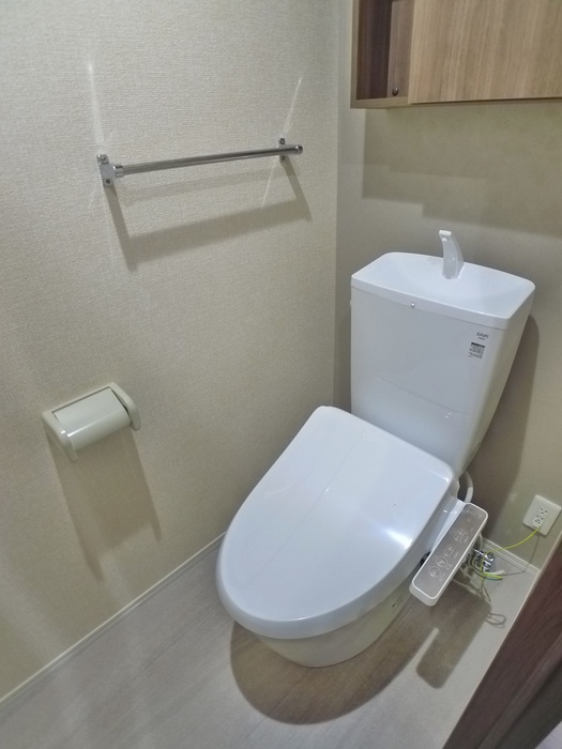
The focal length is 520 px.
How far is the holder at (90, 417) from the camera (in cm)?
105.6
